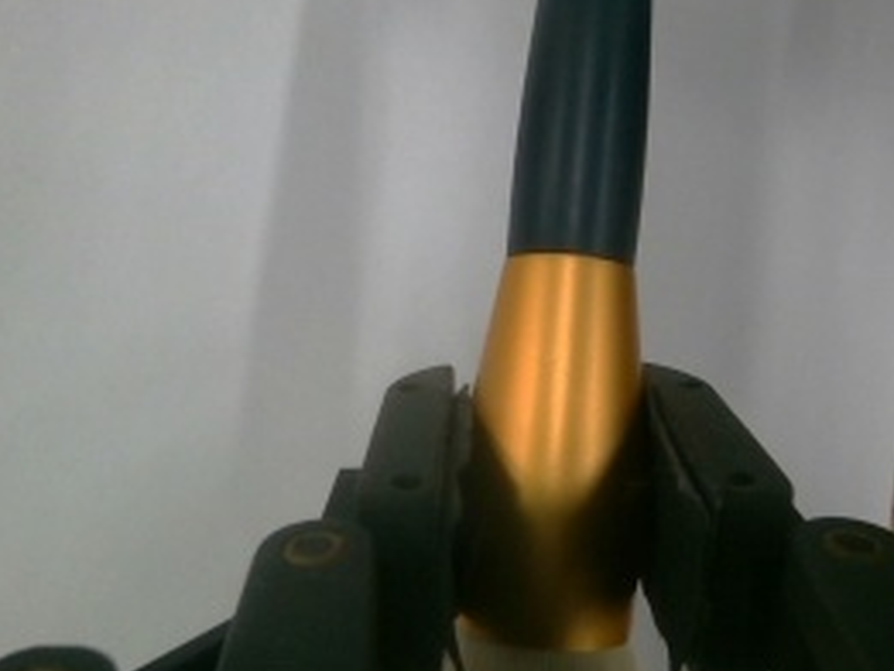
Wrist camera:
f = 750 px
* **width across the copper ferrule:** 17 mm
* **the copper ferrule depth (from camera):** 80 mm
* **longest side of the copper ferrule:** 43 mm
